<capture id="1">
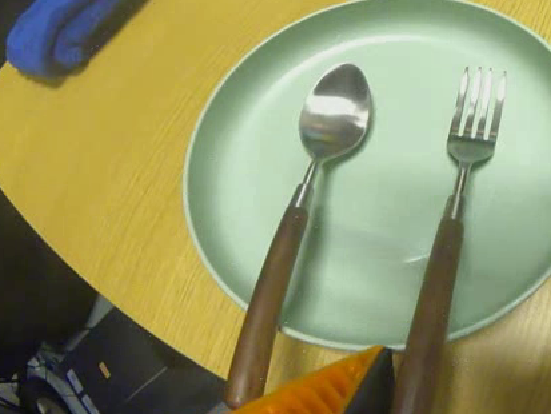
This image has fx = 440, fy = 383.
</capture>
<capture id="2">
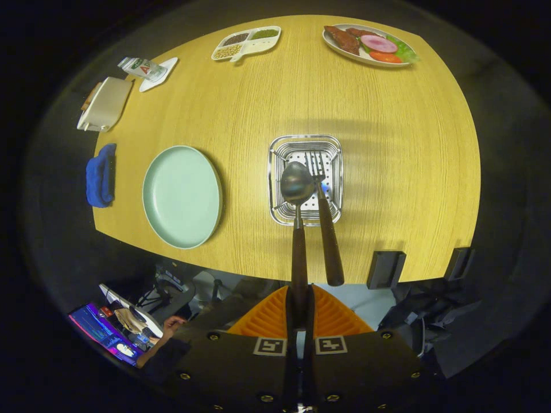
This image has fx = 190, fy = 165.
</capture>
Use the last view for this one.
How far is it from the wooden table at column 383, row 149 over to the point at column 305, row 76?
Approx. 20.6 centimetres.
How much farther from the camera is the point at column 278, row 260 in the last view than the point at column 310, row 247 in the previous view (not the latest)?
9.6 centimetres.
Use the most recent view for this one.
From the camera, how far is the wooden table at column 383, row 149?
Approx. 24.2 centimetres.
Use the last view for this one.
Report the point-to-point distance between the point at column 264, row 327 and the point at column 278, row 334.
Approx. 1.0 centimetres.
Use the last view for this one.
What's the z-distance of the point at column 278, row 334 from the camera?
Approx. 7.5 centimetres.
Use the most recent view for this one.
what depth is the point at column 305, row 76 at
Approx. 25.9 centimetres.
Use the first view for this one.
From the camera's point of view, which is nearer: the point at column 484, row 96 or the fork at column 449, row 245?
The fork at column 449, row 245.
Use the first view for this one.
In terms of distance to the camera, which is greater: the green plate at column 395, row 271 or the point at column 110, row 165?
The point at column 110, row 165.
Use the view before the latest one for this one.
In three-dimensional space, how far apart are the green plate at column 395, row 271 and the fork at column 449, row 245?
Approx. 3.3 centimetres.
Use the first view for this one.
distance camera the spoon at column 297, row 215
Approx. 19.5 centimetres.
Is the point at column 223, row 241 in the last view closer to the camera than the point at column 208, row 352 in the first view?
No.
